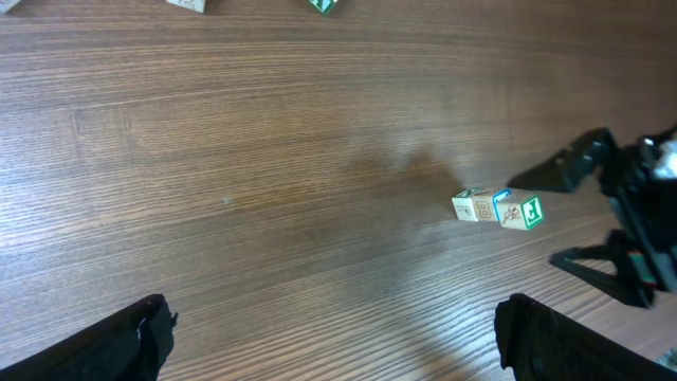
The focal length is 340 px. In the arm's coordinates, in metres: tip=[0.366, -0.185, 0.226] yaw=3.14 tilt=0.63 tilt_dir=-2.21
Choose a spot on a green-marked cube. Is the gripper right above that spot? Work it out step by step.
Green-marked cube: pixel (520, 207)
Spot straight below the gripper: (234, 234)
Error right in the picture: about 0.262 m
Error up in the picture: about 0.027 m
Picture right, in the arm's axes = (cos(yaw), sin(yaw)) = (cos(3.14), sin(3.14)) = (-1.000, 0.002)
Picture up, in the arm's axes = (-sin(yaw), cos(yaw)) = (-0.002, -1.000)
Move = error right * picture right + error up * picture up = 0.262 * (-1.000, 0.002) + 0.027 * (-0.002, -1.000) = (-0.262, -0.026) m
Target = tip + move = (0.366, -0.185) + (-0.262, -0.026) = (0.104, -0.211) m
Distance to move = sqrt((-0.262)^2 + (-0.026)^2) = 0.263 m
Lined up (within 0.02 m)? 0.263 >= 0.02, so no
